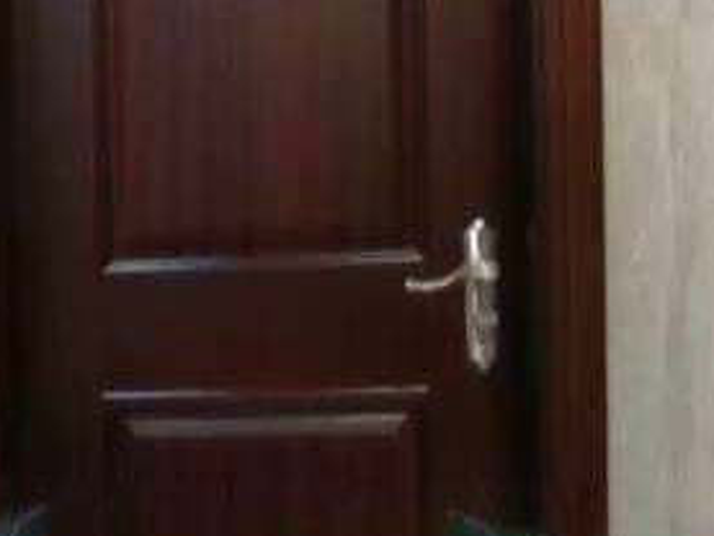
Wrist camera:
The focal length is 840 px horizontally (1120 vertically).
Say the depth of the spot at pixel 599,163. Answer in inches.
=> around 41.9 in
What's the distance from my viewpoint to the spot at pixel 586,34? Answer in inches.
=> around 41.8 in
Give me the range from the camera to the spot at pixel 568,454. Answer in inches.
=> around 42.1 in
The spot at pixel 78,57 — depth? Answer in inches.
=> around 44.5 in
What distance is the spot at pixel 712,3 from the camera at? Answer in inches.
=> around 43.1 in
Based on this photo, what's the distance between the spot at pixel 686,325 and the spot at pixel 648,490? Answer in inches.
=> around 6.1 in
